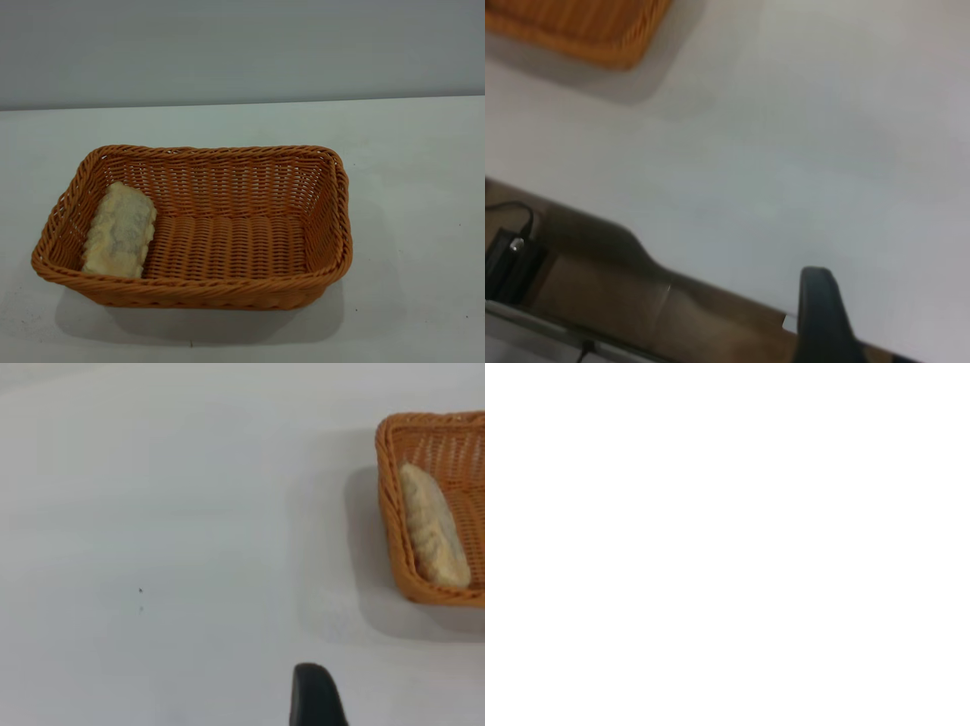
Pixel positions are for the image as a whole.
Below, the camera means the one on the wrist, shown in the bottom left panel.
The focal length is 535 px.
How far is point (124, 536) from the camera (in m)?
0.573
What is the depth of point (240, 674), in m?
0.503
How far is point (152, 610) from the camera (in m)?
0.534
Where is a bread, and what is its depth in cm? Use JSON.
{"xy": [433, 529], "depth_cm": 48.0}
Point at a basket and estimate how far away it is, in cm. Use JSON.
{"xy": [392, 541], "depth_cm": 48.7}
